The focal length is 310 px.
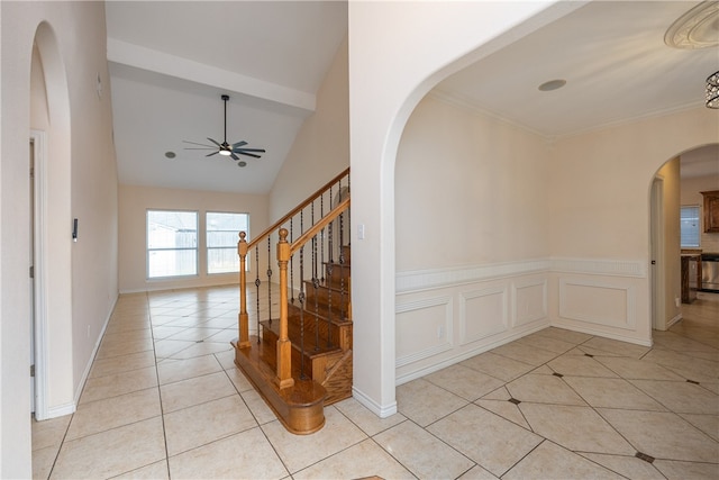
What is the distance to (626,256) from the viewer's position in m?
3.79

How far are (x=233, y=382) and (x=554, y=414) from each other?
2549 mm

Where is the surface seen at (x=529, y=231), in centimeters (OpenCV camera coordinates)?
(222, -12, 407)

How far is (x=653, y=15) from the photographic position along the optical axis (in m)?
2.01

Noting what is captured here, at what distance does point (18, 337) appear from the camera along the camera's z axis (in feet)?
4.24

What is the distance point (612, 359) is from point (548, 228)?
1826 millimetres

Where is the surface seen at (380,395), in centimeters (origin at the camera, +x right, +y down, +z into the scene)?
(15, 110, 222)

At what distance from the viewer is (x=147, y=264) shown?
25.0 feet

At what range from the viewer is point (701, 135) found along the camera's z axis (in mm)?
3320

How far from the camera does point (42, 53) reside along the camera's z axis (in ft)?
6.40

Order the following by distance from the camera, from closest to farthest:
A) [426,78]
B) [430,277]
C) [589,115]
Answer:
[426,78], [430,277], [589,115]

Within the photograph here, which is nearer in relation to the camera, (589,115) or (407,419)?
(407,419)

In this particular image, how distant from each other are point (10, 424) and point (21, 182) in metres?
0.97

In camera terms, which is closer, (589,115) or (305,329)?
(305,329)

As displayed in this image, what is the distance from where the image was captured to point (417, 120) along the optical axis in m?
2.90

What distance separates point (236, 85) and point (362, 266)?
175 inches

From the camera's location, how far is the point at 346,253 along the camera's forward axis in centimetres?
366

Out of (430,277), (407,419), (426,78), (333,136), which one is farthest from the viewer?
(333,136)

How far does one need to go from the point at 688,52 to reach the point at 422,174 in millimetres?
2176

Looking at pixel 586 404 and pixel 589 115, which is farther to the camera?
pixel 589 115

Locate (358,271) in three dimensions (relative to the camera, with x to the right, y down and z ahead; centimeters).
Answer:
(0, 24, 241)

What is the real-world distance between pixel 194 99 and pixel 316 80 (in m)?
2.19

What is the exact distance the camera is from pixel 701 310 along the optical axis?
5.19 meters
